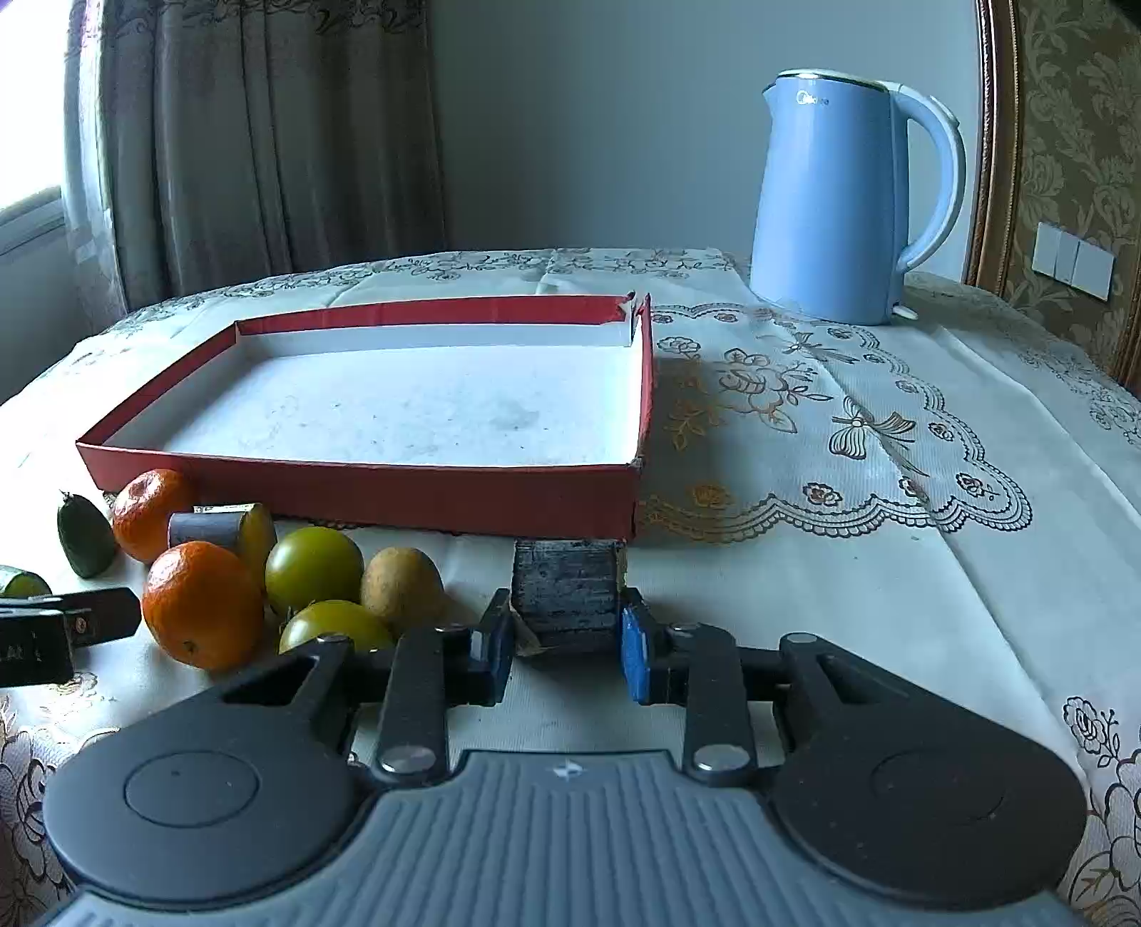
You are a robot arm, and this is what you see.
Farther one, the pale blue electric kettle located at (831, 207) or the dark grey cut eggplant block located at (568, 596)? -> the pale blue electric kettle
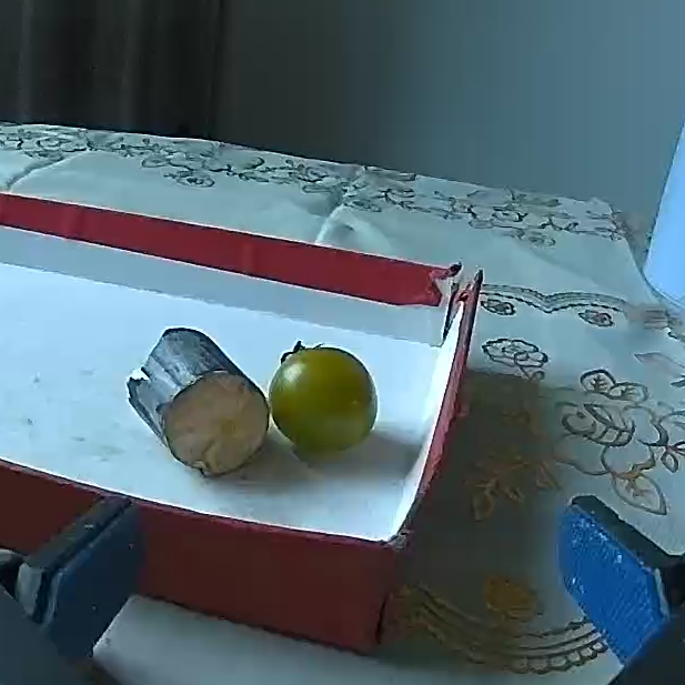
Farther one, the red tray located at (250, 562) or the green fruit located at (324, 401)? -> the green fruit
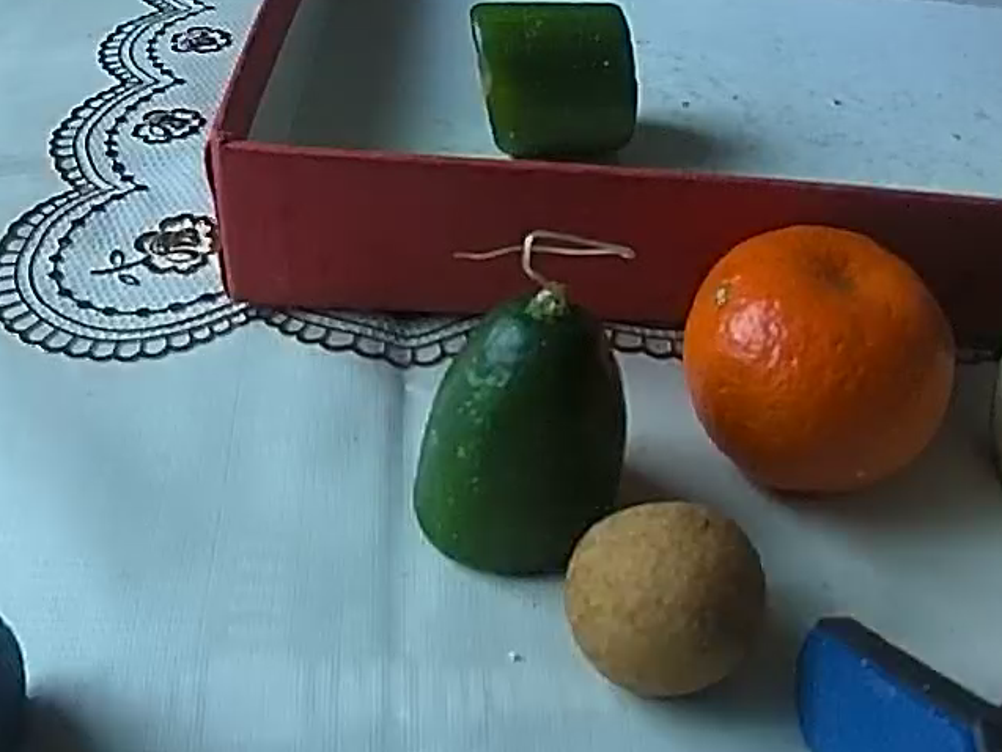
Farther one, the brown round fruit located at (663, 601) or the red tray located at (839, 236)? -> the red tray
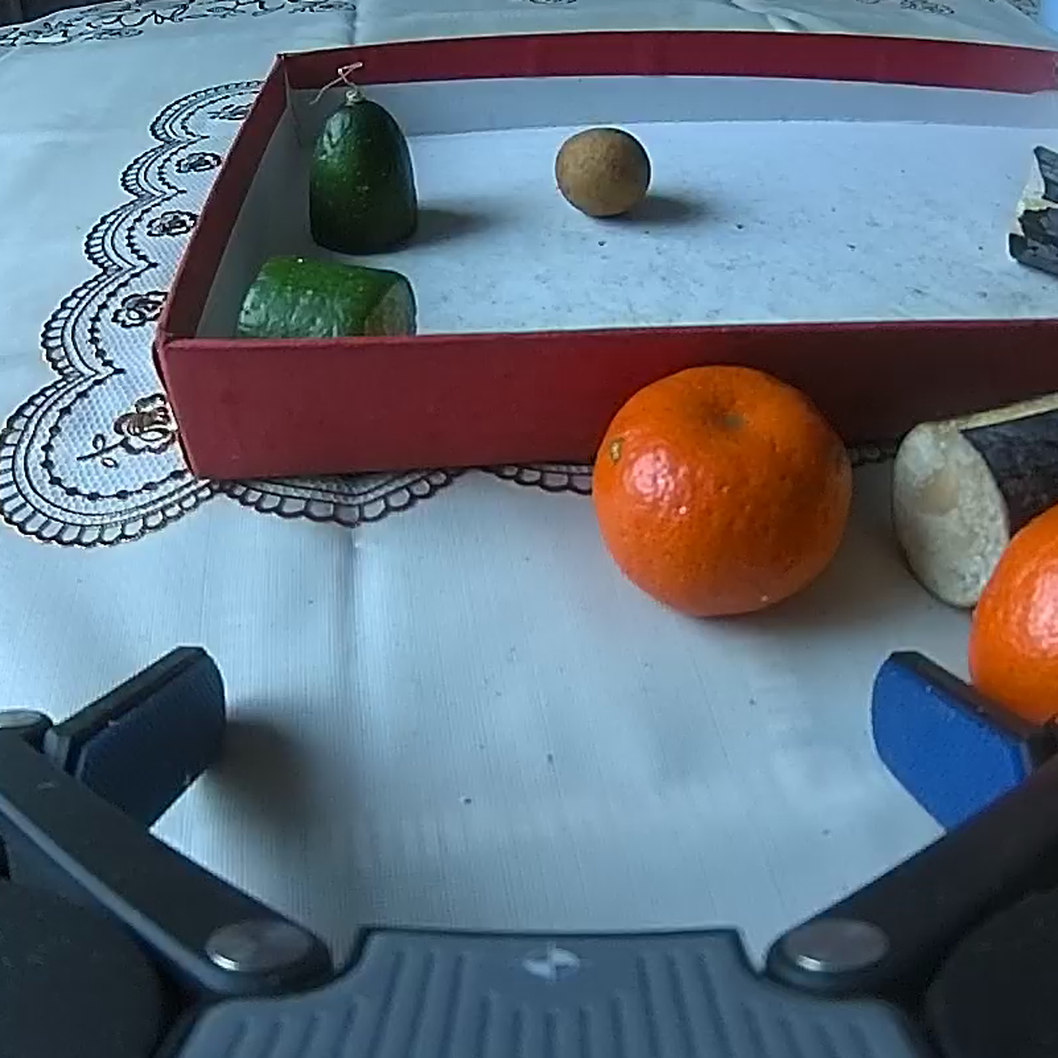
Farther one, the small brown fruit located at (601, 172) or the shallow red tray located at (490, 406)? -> the small brown fruit
